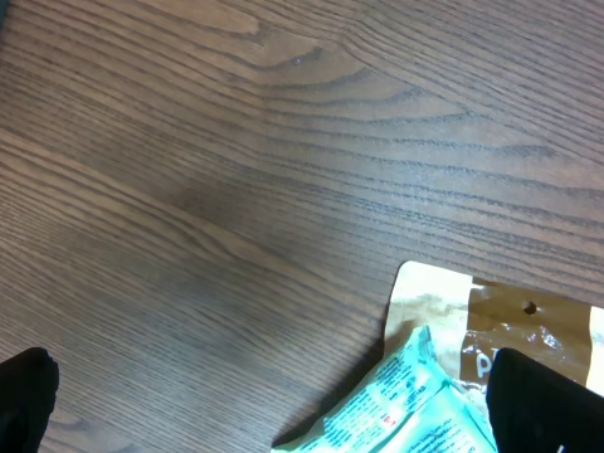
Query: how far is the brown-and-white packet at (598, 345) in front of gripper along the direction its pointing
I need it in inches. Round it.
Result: 4 in
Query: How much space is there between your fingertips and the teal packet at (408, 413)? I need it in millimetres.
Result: 165 mm
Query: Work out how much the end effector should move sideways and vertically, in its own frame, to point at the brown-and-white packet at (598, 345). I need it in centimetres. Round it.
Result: right 20 cm and down 9 cm
